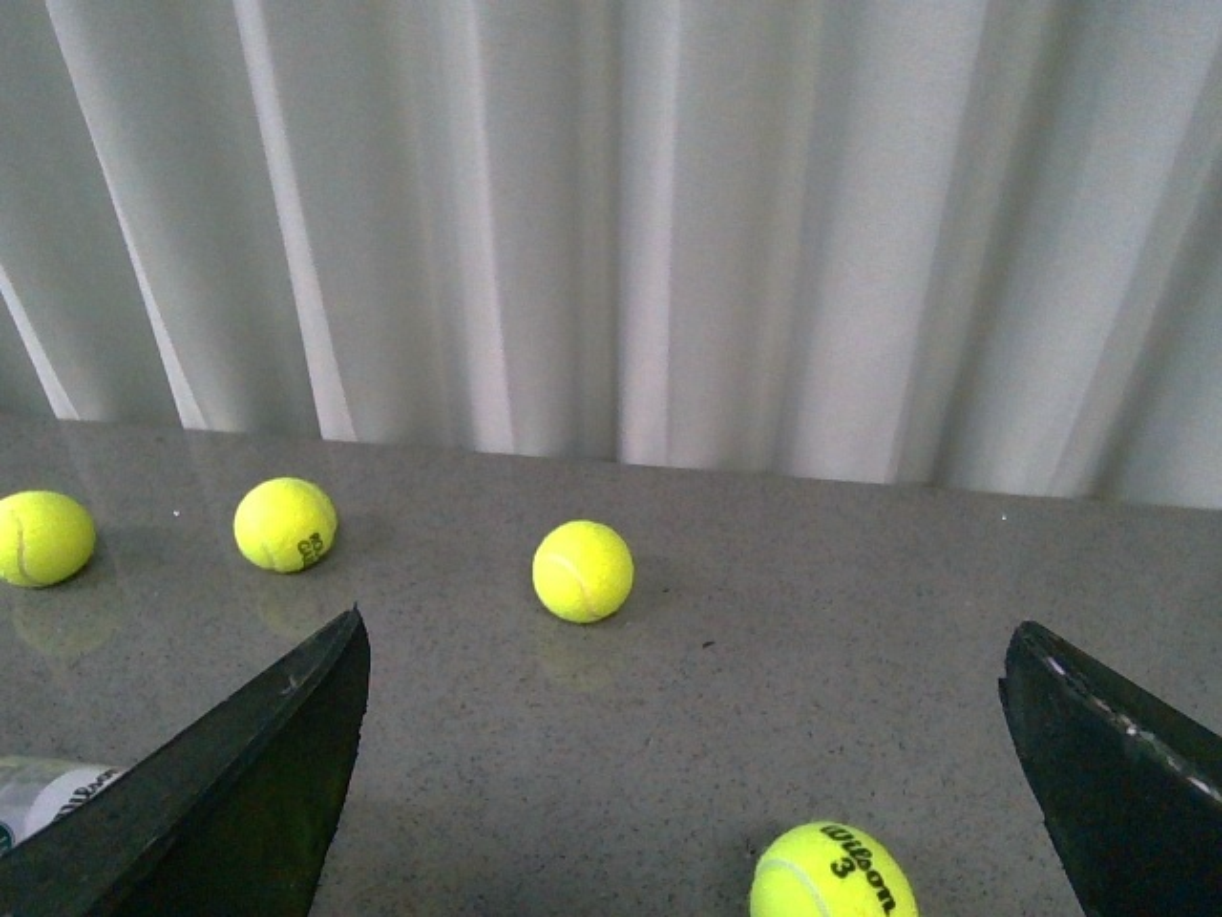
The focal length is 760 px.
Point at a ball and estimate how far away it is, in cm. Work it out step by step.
Location: (583, 562)
Endpoints: (583, 520), (583, 621)
Size in pixels = 621 − 520 = 101 px
True size ≈ 6.8 cm
Distance = focal length × true size ÷ size in pixels = 760 × 6.8 ÷ 101 = 51.2 cm
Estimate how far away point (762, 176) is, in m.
0.594
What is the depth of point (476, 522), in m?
0.636
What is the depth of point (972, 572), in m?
0.583
